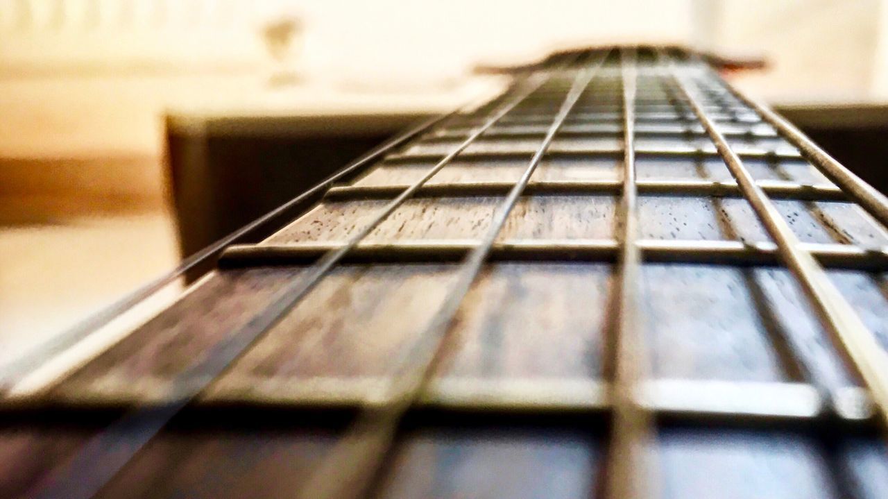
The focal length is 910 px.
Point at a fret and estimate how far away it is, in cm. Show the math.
Location: (535, 400)
Edge pixels: (62, 393), (871, 406)
Apparent span = sqrt((871 - 62)**2 + (406 - 393)**2) = 809 px
Physical span ~ 4.1 cm
Distance from the camera = focal length * physical span / apparent span = 910 * 4.1 / 809 = 4.6 cm
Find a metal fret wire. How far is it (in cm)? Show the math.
Location: (588, 187)
Edge pixels: (329, 190), (840, 190)
Apparent span = 840 - 329 = 511 px
Physical span ~ 4.2 cm
Distance from the camera = focal length * physical span / apparent span = 910 * 4.2 / 511 = 7.5 cm
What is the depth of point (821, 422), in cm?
4.4
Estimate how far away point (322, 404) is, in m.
0.047
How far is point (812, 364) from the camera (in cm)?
4.8
